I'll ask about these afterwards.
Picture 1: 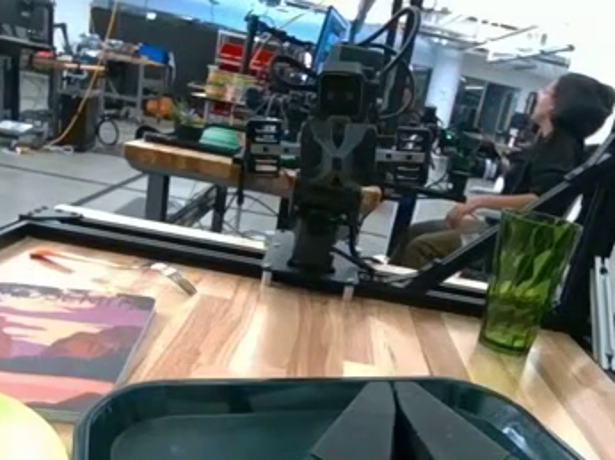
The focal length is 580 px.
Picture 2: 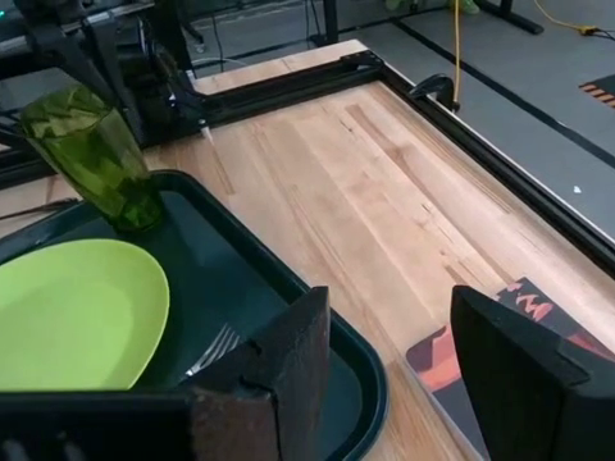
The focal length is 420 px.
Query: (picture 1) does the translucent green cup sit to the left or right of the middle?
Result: right
